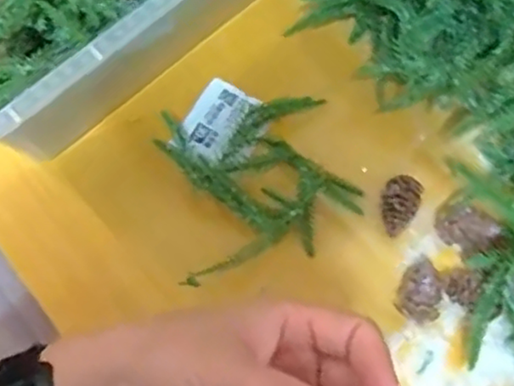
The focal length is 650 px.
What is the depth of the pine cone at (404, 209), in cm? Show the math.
Endpoints: (414, 178), (387, 233)
Real size: about 3.6 cm
Size in the image = sqrt((414 - 387)^2 + (233 - 178)^2) = 61 px
Distance = focal length * real size / size in the image = 650 * 3.6 / 61 = 38.4 cm
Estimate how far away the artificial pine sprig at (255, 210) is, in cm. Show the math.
Endpoints: (324, 101), (181, 284)
Real size: about 14.1 cm
Size in the image = sqrt((324 - 181)^2 + (284 - 101)^2) = 232 px
Distance = focal length * real size / size in the image = 650 * 14.1 / 232 = 39.5 cm
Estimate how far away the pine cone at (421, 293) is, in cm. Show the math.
Endpoints: (420, 256), (420, 323)
Real size: about 3.8 cm
Size in the image = 323 - 256 = 67 px
Distance = focal length * real size / size in the image = 650 * 3.8 / 67 = 36.9 cm
